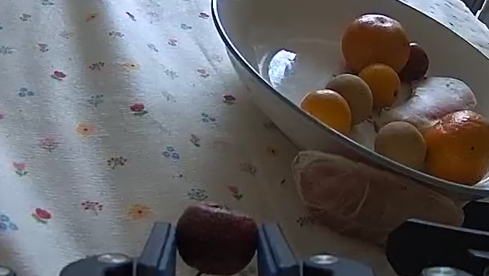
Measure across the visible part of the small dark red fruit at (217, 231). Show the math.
Real size: about 1.8 cm
Edges: (216, 275), (218, 207)
Size in the image = sqrt((218 - 216)^2 + (275 - 207)^2) = 68 px
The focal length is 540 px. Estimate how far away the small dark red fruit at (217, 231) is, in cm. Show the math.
Depth = focal length * real size / size in the image = 540 * 1.8 / 68 = 14.3 cm
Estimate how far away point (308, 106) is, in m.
0.25
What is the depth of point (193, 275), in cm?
18.4
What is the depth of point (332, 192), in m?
0.21
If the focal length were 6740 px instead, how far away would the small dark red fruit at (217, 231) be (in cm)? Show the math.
Depth = focal length * real size / size in the image = 6740 * 1.8 / 68 = 178.4 cm
